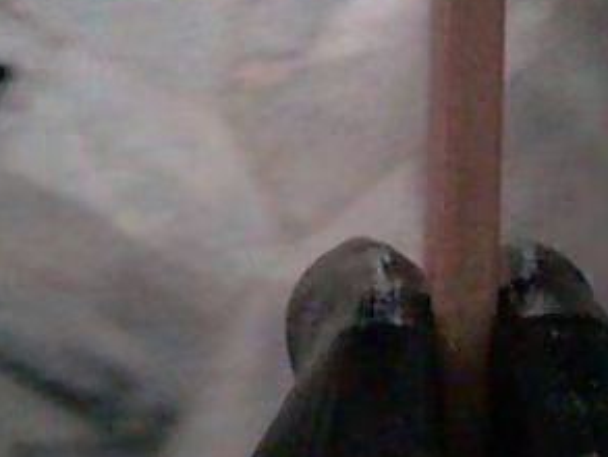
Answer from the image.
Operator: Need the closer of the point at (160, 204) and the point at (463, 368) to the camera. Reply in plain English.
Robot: For the point at (160, 204) versus the point at (463, 368), closer to the camera is the point at (463, 368).
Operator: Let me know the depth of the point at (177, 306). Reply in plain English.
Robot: Along the camera's viewing axis, the point at (177, 306) is 76.7 cm out.
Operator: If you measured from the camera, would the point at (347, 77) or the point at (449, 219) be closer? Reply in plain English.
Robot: Checking the point at (347, 77) against the point at (449, 219), the one with less depth is the point at (449, 219).
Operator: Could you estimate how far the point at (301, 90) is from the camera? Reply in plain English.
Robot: The estimated depth of the point at (301, 90) from the camera is 85.3 cm.
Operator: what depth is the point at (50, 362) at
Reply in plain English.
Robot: From the viewpoint of this photo, the point at (50, 362) is 75.0 cm away.
